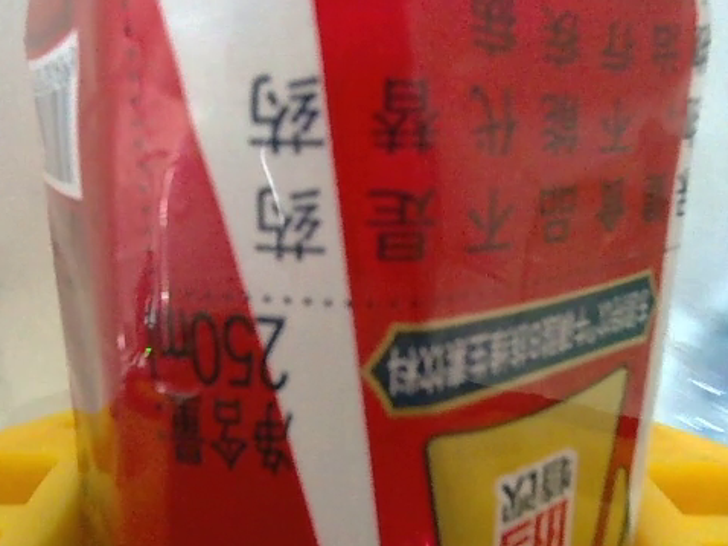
Tell me the distance from the camera to the red-labelled bottle at (x=376, y=259). Answer in inches. Around 1.9 inches.
what is distance of the spot at pixel (x=533, y=280) to the camera
Answer in inches. Around 2.1 inches.
Estimate the true distance between the spot at pixel (x=600, y=415) and the red-labelled bottle at (x=376, y=259). Answer in inches. Around 1.2 inches.
What's the z-distance of the spot at pixel (x=369, y=163) from the camera (inches)? Around 1.9 inches.
Compare the depth of the spot at pixel (x=299, y=263) and the spot at pixel (x=12, y=212). Which is farther? The spot at pixel (x=12, y=212).
how far apart the spot at pixel (x=299, y=263) and the spot at pixel (x=533, y=280)
Answer in inches. Around 0.8 inches.
What's the distance from my viewpoint to the spot at pixel (x=326, y=99) (inches)? Around 1.8 inches.
The spot at pixel (x=622, y=301) is how far from the camera (inches)? Around 2.4 inches.
